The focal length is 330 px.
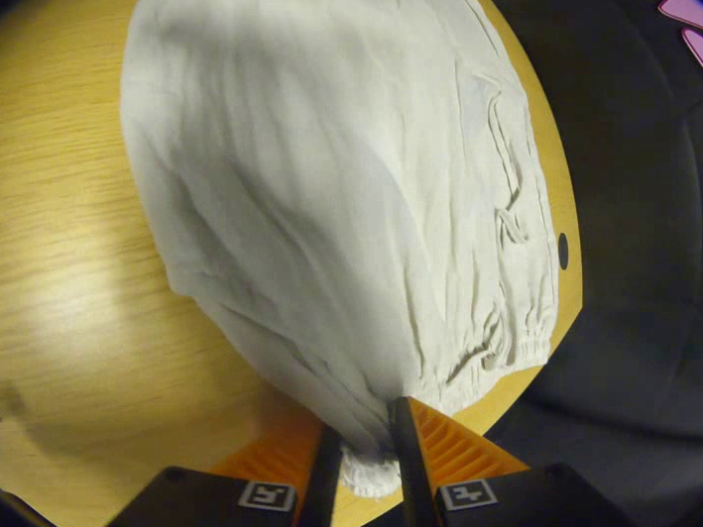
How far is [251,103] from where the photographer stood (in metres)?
0.112

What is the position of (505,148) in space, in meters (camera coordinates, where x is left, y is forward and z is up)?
(-0.137, 0.243, 0.117)

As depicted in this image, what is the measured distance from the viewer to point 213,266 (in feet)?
0.358

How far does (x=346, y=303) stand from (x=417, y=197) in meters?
0.078

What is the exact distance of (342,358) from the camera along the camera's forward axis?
5.21 inches

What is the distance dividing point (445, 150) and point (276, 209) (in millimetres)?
120

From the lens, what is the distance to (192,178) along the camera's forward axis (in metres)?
0.105

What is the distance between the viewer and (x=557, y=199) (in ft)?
1.228

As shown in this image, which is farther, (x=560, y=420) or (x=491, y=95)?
(x=560, y=420)

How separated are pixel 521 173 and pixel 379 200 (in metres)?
0.195

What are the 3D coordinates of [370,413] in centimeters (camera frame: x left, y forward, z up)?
(-0.8, 12.9, -7.7)

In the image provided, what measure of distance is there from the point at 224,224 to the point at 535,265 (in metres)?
0.267

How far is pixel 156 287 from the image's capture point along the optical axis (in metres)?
0.100

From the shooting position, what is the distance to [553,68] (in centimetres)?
37.3

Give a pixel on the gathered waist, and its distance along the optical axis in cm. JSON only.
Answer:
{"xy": [513, 336], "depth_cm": 21.8}

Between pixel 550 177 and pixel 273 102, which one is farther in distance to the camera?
pixel 550 177

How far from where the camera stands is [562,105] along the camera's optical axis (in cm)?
40.0

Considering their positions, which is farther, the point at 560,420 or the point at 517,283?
the point at 560,420
